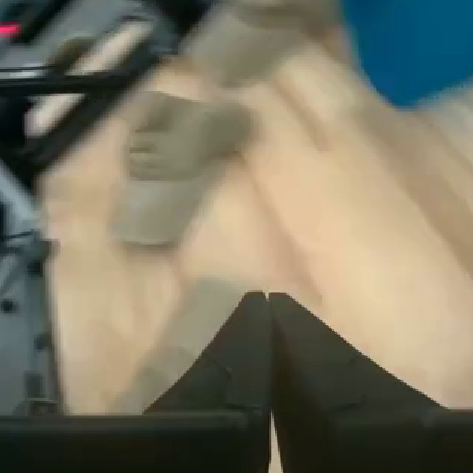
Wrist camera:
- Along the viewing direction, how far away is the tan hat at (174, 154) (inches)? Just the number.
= 21.6
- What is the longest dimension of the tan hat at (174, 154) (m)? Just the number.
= 0.184
